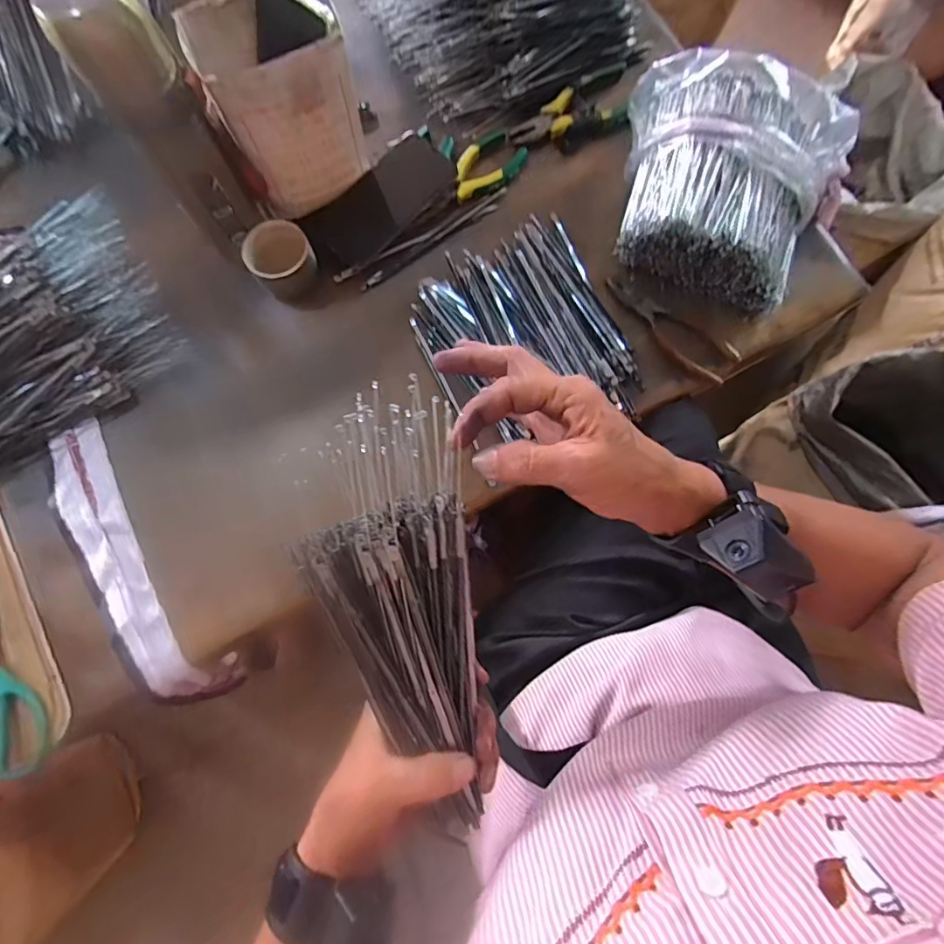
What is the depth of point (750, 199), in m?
0.46
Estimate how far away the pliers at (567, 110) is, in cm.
56.3
